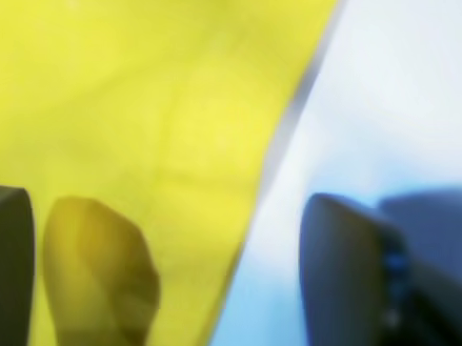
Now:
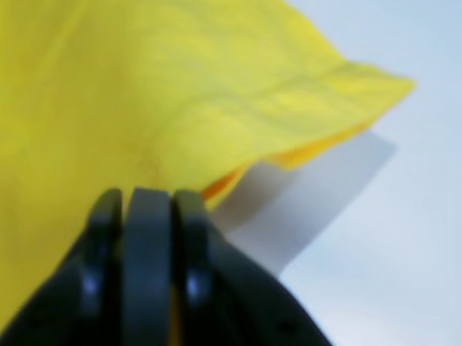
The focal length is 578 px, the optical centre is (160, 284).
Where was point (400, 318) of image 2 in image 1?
out of view
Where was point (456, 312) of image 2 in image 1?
out of view
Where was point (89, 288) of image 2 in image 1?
on the gripper
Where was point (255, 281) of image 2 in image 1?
on the gripper
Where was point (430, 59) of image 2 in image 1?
out of view
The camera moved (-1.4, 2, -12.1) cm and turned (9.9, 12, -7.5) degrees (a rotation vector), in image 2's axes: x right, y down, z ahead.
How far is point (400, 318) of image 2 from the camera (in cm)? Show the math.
In image 1: out of view, so can't triangulate
Depth ≈ 22.7 cm
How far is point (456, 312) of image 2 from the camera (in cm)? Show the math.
In image 1: out of view, so can't triangulate
Depth ≈ 22.5 cm
